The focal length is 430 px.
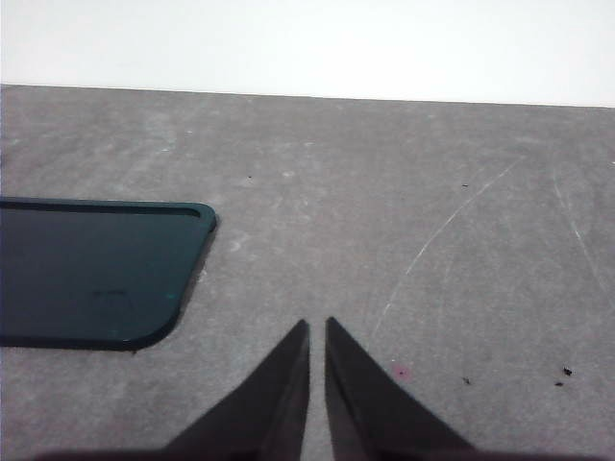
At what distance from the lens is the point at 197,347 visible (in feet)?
0.87

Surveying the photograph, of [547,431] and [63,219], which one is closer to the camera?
[547,431]

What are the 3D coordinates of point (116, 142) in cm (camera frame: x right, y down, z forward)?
(-23.6, -10.3, 51.8)

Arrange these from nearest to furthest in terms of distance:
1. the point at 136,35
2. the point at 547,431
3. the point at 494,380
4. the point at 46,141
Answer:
1. the point at 547,431
2. the point at 494,380
3. the point at 46,141
4. the point at 136,35

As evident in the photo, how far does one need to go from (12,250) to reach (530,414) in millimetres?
371

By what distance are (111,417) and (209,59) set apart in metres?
0.57

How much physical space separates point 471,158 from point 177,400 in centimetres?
41.5

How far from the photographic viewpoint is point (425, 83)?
0.67 meters

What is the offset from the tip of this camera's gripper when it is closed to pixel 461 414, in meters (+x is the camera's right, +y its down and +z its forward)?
(0.077, 0.069, 0.109)

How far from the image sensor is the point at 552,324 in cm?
28.9

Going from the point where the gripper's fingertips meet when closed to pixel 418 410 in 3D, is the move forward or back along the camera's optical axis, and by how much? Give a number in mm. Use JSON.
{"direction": "back", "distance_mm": 46}

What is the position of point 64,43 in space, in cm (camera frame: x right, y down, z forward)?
(-37.9, -28.2, 65.8)

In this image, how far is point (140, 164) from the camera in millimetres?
470

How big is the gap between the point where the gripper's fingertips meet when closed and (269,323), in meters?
0.17

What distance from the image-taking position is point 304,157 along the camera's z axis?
50.1 centimetres

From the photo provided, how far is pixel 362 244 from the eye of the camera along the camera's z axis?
14.15 inches

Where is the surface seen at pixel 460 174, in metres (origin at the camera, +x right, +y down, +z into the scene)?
(0.159, -0.060, 0.476)

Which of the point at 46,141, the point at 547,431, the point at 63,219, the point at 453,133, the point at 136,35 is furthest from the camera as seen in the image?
the point at 136,35

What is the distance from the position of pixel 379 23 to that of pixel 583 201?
0.38 meters

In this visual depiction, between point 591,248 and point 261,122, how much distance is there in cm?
41.2

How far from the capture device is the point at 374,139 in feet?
1.81

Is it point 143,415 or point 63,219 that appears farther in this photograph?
point 63,219

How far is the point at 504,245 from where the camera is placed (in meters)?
0.36

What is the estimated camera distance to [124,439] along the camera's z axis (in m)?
0.21

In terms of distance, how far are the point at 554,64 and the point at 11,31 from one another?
0.82m

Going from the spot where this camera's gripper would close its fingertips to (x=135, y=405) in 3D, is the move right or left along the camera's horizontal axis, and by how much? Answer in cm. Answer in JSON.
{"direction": "left", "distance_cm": 9.6}

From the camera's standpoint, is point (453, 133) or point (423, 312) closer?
point (423, 312)
